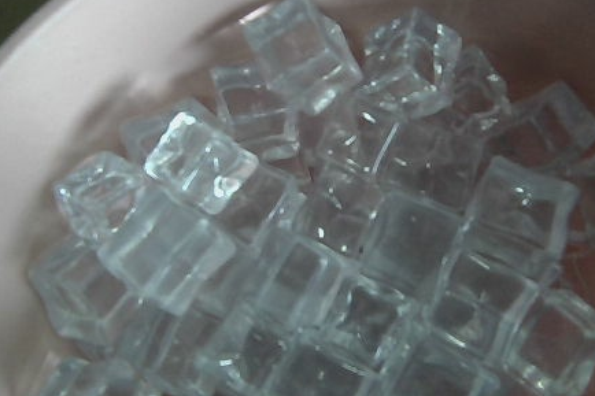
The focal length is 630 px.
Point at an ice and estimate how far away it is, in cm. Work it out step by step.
Position in the image: (306, 59)
Endpoints: (277, 3), (328, 105)
Size in pixels = √((328 - 277)² + (105 - 3)²) = 114 px
Actual size ≈ 3.0 cm
Distance from the camera = focal length × actual size / size in pixels = 630 × 3.0 / 114 = 16.6 cm
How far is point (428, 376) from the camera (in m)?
0.166
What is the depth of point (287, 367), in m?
0.163
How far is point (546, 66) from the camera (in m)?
0.175
